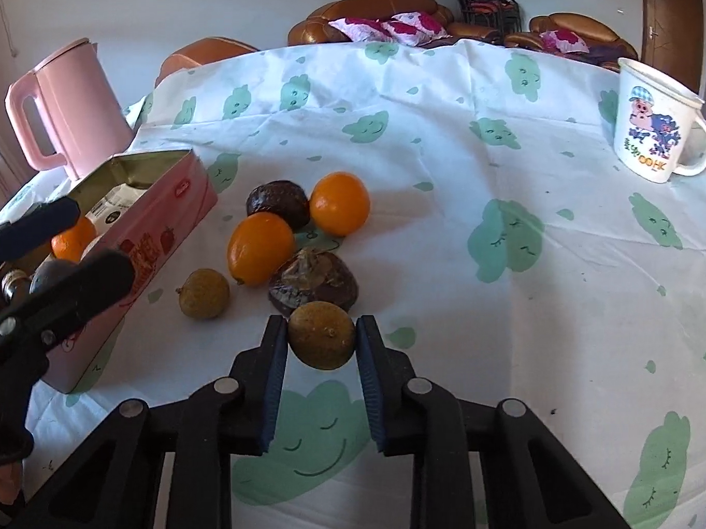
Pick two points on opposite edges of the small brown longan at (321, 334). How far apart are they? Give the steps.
Real size ≈ 2.6 cm
Edge pixels: (321, 301), (321, 370)
Size in the image = 370 - 301 = 69 px
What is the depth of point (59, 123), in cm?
34.1
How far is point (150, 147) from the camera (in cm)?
36.7
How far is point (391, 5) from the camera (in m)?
2.394
